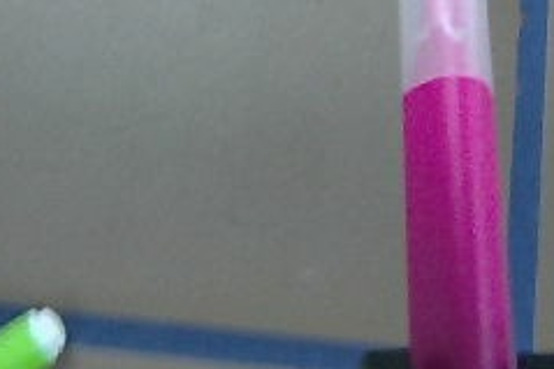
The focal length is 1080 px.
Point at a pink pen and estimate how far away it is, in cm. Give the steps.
Pixel: (455, 216)
Edge pixels: (409, 250), (504, 244)
Apparent size = sqrt((504 - 409)**2 + (250 - 244)**2) = 95 px
Physical size ~ 1.4 cm
Depth = focal length * physical size / apparent size = 1080 * 1.4 / 95 = 15.9 cm
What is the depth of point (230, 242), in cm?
33.8
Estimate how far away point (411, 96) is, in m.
0.173
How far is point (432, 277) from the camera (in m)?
0.154
